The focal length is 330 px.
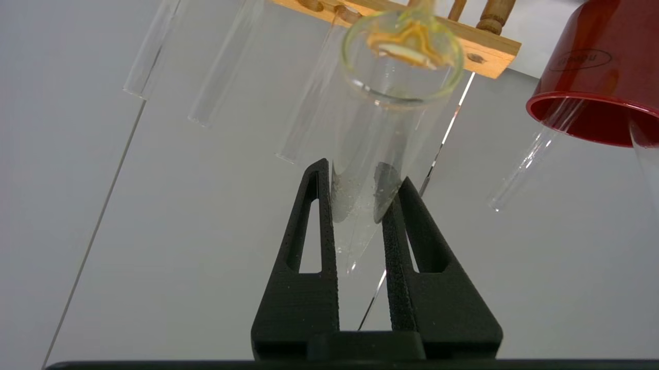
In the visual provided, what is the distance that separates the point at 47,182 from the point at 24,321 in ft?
0.747

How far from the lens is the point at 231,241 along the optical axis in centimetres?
46.1

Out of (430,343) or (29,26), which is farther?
(29,26)

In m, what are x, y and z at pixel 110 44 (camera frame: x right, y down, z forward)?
(-0.315, -0.202, 0.481)

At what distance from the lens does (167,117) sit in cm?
47.0

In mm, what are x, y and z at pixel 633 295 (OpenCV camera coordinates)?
(346, 127, 371)

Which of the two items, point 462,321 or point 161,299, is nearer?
point 462,321

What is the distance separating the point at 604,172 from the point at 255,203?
42.2 centimetres

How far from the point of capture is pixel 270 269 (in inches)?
17.86

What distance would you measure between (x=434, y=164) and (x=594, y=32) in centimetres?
22.7

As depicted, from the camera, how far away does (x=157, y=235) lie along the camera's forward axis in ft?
1.577

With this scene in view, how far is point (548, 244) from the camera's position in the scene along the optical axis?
38.6 centimetres

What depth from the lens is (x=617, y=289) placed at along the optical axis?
373 millimetres

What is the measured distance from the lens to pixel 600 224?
37.5cm

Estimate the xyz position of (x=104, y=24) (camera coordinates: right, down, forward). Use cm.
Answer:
(-32.6, -23.2, 48.2)

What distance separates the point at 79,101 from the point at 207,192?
0.807 ft

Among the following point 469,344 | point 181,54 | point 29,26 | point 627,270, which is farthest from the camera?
point 29,26

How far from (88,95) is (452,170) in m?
0.528

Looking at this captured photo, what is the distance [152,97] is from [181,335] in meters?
0.349

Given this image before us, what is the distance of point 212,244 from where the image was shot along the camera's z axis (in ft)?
1.531

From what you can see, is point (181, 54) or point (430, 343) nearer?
point (430, 343)

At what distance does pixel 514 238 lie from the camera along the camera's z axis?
39.2cm

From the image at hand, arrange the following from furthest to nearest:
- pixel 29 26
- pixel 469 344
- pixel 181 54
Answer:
pixel 29 26 > pixel 181 54 > pixel 469 344
